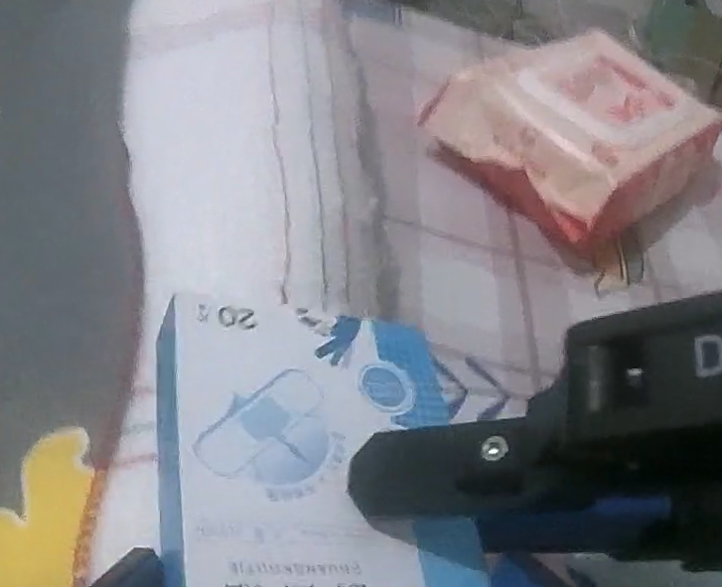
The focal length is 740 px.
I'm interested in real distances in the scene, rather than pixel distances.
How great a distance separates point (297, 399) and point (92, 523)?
0.203ft

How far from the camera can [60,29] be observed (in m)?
0.37

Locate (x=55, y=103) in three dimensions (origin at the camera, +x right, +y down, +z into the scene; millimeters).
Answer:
(-142, -93, 322)

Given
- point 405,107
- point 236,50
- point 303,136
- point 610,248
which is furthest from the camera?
point 405,107

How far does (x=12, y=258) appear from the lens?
250 millimetres

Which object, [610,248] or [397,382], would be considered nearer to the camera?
[397,382]

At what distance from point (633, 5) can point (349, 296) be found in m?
1.91

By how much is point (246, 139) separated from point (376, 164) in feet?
0.37

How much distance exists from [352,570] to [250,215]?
0.465 feet

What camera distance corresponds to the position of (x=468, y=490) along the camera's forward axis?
13.6 centimetres

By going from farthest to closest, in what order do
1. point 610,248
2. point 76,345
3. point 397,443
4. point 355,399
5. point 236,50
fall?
1. point 610,248
2. point 236,50
3. point 76,345
4. point 355,399
5. point 397,443

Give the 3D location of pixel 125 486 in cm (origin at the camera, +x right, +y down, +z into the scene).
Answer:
(-6.1, 4.9, 18.0)

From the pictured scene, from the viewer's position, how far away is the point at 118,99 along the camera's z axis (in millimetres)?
324

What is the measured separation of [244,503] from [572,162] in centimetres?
26.3

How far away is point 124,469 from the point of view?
184 millimetres

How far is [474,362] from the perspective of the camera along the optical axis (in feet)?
1.02

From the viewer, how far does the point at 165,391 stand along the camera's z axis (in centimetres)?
16.7

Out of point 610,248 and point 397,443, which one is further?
point 610,248

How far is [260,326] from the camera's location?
18.4 cm

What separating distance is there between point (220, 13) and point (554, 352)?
244 mm

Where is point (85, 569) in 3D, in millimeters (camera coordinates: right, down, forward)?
(-67, 66, 163)

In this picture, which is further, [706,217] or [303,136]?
[706,217]

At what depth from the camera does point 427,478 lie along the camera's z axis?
0.14 meters
